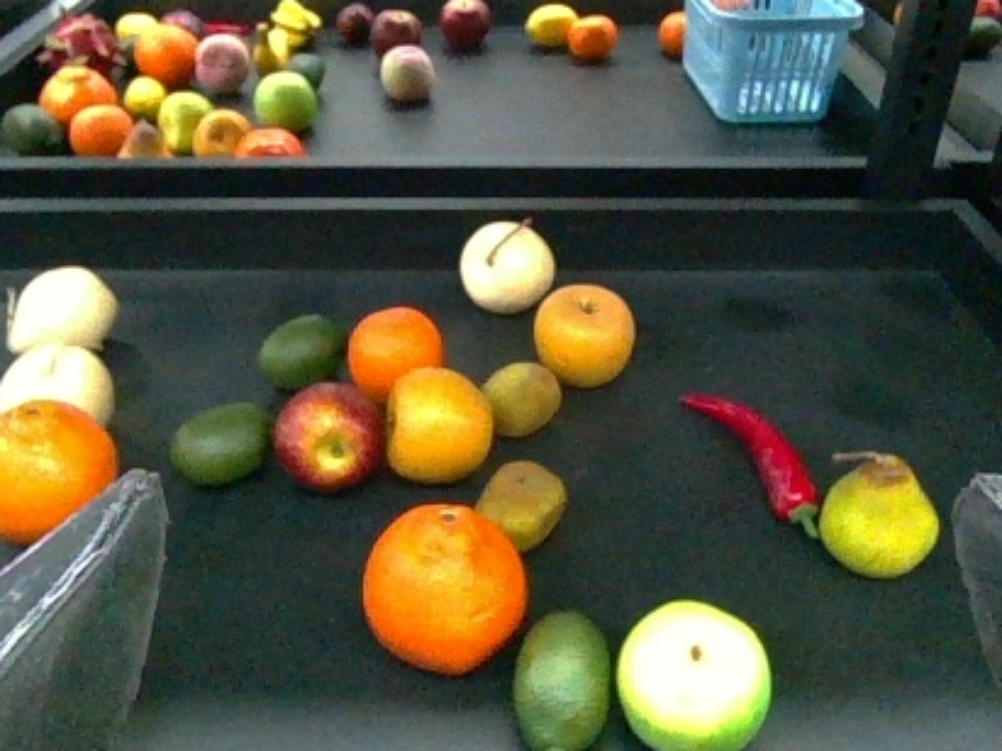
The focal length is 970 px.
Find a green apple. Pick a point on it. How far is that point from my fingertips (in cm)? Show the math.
Where the fingertips would meet: pixel (549, 510), depth ≈ 10.0 cm
Green apple: pixel (693, 671), depth ≈ 53.7 cm
Ahead = object depth - fingertip depth = 53.7 - 10.0 = 43.7 cm
Right of the fingertips ≈ 11.4 cm
Down from the fingertips ≈ 18.8 cm
Straight-line distance = √(ahead² + right² + down²) = √(43.7² + 11.4² + 18.8²) = 48.9 cm
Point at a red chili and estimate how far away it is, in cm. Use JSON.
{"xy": [791, 488], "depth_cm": 69.8}
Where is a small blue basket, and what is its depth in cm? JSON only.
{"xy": [761, 62], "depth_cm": 134.4}
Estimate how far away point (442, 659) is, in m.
0.569
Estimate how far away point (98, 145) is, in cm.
121.3
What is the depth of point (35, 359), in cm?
77.4
